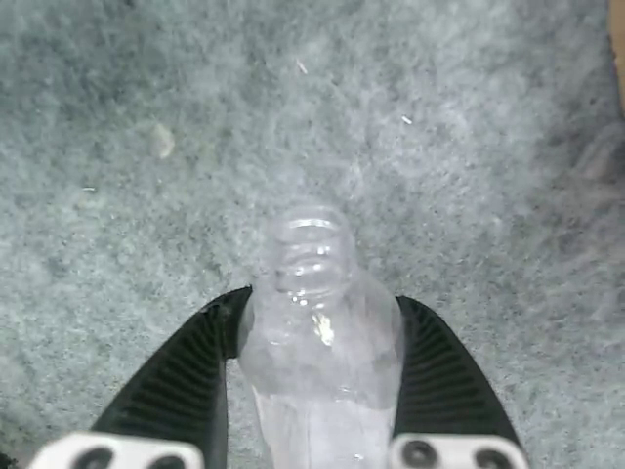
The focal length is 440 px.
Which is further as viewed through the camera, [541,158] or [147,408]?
[541,158]

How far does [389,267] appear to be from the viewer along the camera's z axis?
0.488 feet

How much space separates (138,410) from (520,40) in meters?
0.13

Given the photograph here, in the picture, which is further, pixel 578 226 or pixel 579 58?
pixel 578 226

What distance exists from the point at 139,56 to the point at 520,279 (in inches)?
5.40

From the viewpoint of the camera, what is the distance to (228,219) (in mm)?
140

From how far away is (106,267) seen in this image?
14.8 centimetres

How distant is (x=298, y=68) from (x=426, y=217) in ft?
0.20

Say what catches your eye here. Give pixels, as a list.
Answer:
- clear bottle (317,337)

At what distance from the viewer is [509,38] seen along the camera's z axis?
0.12 m

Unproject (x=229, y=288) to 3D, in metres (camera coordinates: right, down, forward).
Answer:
(-0.032, 0.018, 0.151)

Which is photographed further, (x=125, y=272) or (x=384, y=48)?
(x=125, y=272)

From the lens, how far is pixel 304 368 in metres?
0.12

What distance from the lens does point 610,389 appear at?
17.3 centimetres

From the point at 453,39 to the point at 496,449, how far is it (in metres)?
0.10

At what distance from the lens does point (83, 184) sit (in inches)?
5.32

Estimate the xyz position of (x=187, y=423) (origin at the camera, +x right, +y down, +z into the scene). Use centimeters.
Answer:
(-2.5, 3.5, 8.3)

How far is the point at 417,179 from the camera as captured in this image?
0.14 meters
